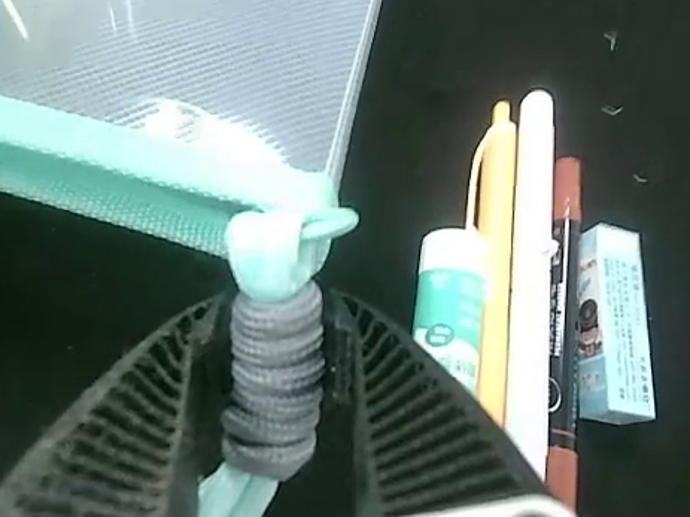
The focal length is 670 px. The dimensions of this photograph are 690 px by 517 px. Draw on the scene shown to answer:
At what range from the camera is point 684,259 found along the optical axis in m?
0.247

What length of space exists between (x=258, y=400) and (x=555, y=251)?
0.137 m

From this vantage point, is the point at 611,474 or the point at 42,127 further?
the point at 611,474

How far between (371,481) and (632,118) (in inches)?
8.91

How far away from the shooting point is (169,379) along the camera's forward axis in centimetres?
10.3

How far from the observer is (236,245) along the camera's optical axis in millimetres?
112

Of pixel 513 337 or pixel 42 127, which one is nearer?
pixel 42 127

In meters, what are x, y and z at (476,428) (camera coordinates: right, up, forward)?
(0.018, -0.023, 0.094)

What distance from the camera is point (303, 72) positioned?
0.225 metres

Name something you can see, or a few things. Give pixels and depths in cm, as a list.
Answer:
- boxed eraser [613, 338]: 21.1 cm
- glue stick [453, 301]: 19.3 cm
- brown pen [567, 310]: 21.6 cm
- white pen [532, 264]: 21.6 cm
- orange pen [497, 249]: 21.8 cm

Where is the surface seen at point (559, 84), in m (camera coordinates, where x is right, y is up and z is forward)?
(0.083, 0.068, 0.263)

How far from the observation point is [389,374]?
4.17 inches

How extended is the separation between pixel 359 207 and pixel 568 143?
0.296 ft

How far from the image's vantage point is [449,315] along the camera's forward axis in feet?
0.626

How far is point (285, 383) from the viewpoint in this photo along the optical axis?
117mm

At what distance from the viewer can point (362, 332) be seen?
118 millimetres

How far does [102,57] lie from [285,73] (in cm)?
5.8

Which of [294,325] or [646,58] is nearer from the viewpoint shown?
[294,325]
